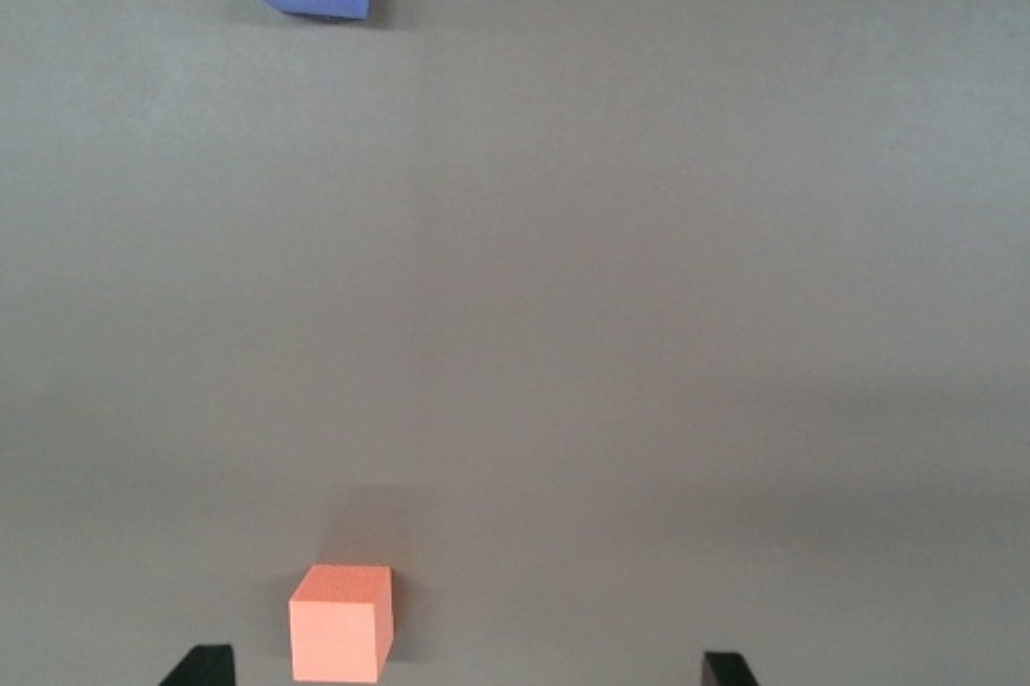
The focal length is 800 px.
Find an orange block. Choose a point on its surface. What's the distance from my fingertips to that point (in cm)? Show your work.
Where the fingertips would meet: pixel (476, 666), depth ~ 16.4 cm
Orange block: pixel (342, 621), depth ~ 55.6 cm
Ahead = object depth - fingertip depth = 55.6 - 16.4 = 39.2 cm
Right of the fingertips ~ -11.9 cm
Down from the fingertips ~ 11.2 cm
Straight-line distance = sqrt(ahead**2 + right**2 + down**2) = sqrt(39.2**2 + (-11.9)**2 + 11.2**2) = 42.5 cm
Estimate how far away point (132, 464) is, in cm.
59.2
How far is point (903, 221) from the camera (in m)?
0.542
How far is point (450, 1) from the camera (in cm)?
51.7
